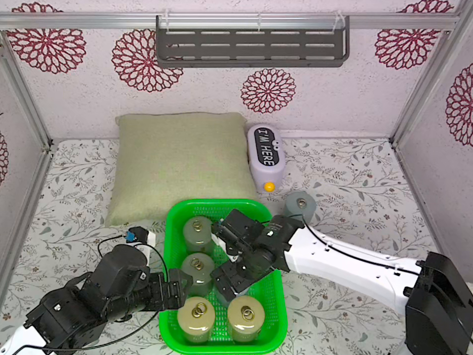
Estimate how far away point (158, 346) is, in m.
0.828
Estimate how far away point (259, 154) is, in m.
1.060
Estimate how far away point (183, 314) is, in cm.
78.5
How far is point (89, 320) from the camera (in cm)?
50.6
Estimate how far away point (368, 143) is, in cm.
124.5
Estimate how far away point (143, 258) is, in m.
0.580
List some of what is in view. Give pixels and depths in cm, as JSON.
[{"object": "lavender digital clock", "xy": [266, 145], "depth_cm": 108.1}, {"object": "green square pillow", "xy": [198, 156], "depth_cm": 101.9}]
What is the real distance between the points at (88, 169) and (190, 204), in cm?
40.3
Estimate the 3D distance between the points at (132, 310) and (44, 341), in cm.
15.4
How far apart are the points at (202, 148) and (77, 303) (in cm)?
59.6
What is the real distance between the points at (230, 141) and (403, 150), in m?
0.646
